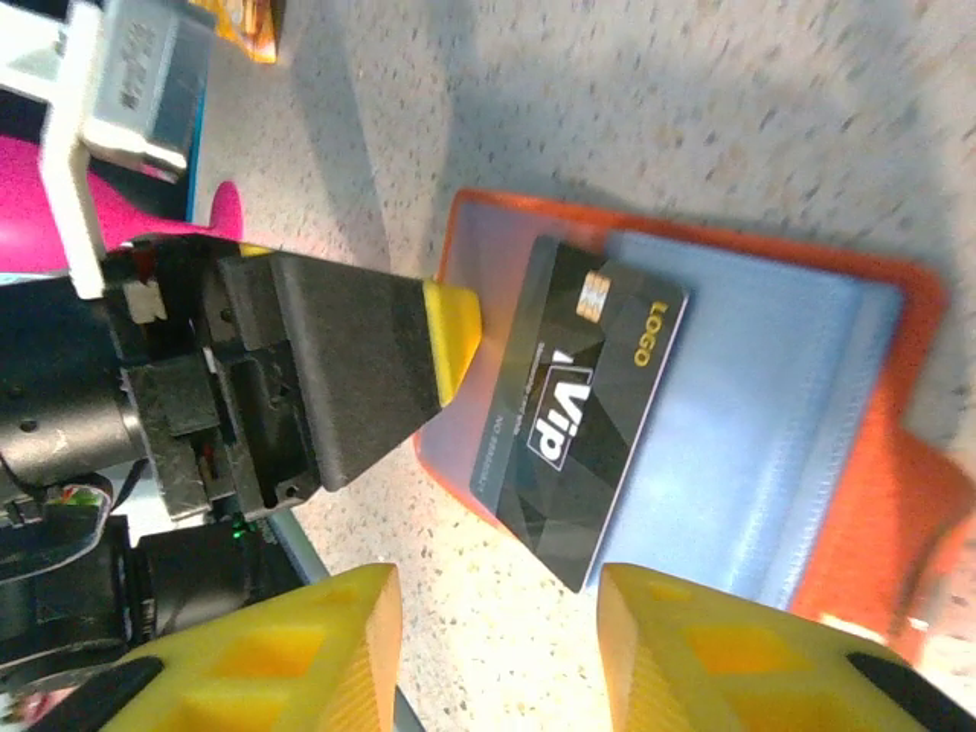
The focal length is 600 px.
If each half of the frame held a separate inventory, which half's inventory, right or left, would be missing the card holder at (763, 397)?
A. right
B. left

B.

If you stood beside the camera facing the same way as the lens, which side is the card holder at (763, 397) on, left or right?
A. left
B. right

B.

